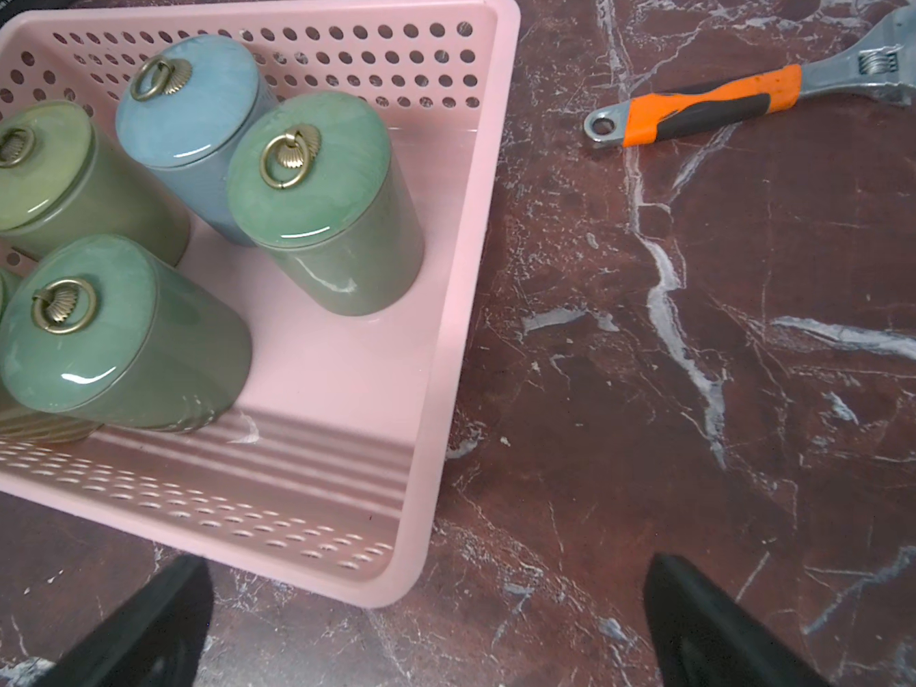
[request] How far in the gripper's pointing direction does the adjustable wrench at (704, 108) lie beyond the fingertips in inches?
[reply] 8.8 inches
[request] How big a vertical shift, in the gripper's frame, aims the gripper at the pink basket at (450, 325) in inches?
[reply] up by 0.3 inches
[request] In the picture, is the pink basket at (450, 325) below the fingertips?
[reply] no
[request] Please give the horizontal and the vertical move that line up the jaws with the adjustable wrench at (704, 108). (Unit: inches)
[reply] right by 6.2 inches / up by 2.7 inches
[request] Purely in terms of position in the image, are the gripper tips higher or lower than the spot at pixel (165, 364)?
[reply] lower
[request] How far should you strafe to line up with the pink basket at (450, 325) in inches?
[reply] right by 0.3 inches
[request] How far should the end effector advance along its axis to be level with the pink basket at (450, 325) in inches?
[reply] 3.6 inches
